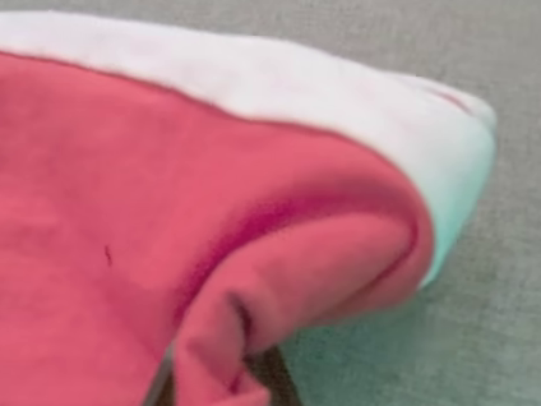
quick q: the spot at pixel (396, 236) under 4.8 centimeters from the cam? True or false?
False
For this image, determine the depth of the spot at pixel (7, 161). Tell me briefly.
Depth: 12.5 centimeters.
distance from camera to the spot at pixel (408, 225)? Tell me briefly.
Approximately 10.1 centimeters.
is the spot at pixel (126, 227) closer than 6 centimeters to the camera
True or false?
False
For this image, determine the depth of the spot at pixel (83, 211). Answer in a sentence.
It's roughly 11.8 centimeters from the lens.
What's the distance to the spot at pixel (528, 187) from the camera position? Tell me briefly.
14.9 centimeters, roughly.
